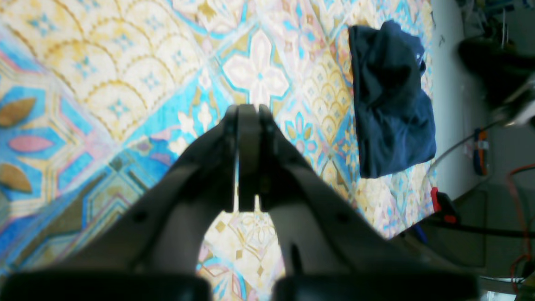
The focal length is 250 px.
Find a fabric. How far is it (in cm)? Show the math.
Pixel: (392, 102)
Endpoints: (386, 22), (399, 171)
Size in pixels = sqrt((399 - 386)^2 + (171 - 22)^2) = 150 px
Real size ≈ 24.1 cm
Depth = focal length * real size / size in pixels = 250 * 24.1 / 150 = 40.2 cm
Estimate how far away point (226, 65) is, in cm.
21.5
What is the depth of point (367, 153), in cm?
37.1
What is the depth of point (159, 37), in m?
0.18
